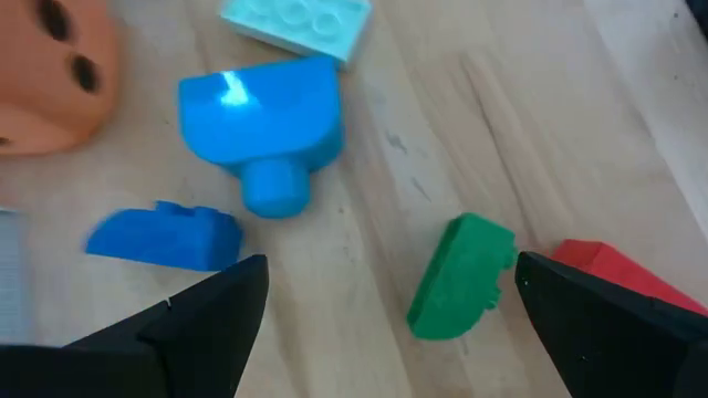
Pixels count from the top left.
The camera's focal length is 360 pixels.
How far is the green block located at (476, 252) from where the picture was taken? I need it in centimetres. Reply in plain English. The camera sees the green block located at (476, 252) at a depth of 12.4 cm.
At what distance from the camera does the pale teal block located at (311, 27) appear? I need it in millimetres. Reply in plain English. The camera is separated from the pale teal block located at (311, 27) by 162 mm.
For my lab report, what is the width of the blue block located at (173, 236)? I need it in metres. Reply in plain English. The physical width of the blue block located at (173, 236) comes out to 0.023 m.
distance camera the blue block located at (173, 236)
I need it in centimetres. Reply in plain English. In camera coordinates, the blue block located at (173, 236) has a depth of 12.9 cm.
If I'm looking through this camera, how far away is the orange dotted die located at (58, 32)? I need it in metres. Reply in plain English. The distance from the camera to the orange dotted die located at (58, 32) is 0.141 m.
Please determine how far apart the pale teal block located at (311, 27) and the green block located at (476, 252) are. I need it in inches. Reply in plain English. A string stretched from the pale teal block located at (311, 27) to the green block located at (476, 252) would measure 4.8 in.
